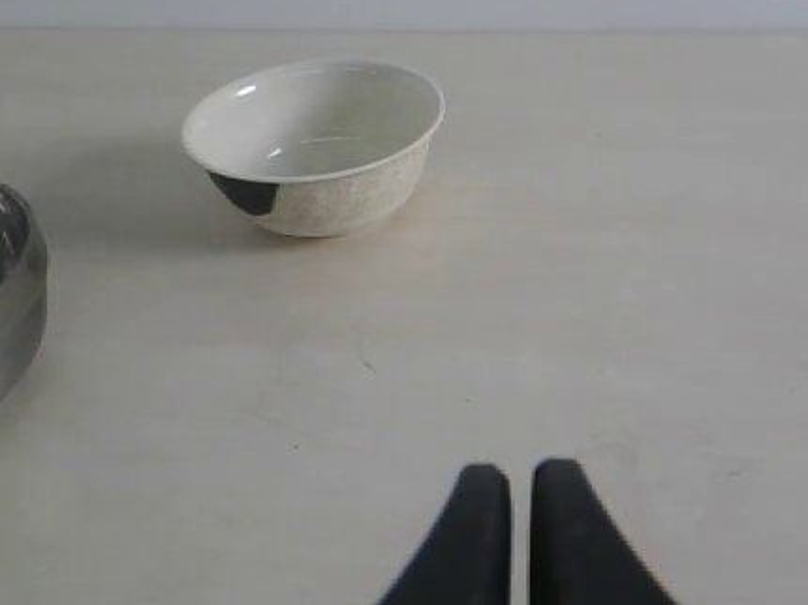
Can the hand, opened 40 mm, get around the white bowl? Return a boolean.
False
